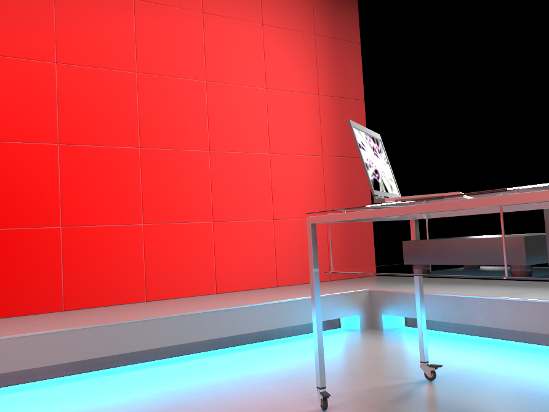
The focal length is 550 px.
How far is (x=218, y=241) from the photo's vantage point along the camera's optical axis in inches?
151

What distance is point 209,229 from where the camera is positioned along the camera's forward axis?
3.80 m

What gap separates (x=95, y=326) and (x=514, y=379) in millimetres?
1838

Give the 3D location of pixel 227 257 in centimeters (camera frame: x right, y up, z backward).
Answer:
(-33, -36, -385)

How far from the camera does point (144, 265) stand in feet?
11.6

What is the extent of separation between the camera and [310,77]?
4.39m

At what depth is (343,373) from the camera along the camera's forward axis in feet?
7.84

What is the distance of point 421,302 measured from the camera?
2208mm

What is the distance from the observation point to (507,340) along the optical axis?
9.39ft

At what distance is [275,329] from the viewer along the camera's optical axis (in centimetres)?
332

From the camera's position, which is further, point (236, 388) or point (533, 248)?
point (236, 388)

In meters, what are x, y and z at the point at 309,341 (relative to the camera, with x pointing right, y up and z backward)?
(0.20, -0.79, -3.18)

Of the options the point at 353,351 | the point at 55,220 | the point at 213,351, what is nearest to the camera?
the point at 353,351

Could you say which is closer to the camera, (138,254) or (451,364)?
(451,364)

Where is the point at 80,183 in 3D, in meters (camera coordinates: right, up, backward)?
(-1.19, 0.14, -3.36)

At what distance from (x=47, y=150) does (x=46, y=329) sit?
3.94 ft

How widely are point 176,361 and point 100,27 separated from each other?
2144 mm

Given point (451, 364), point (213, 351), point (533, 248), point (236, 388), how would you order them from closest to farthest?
point (533, 248)
point (236, 388)
point (451, 364)
point (213, 351)

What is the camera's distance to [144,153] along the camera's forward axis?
3593mm

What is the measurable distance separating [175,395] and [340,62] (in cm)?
322

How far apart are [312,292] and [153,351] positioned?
1.33m

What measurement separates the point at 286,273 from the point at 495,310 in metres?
1.73
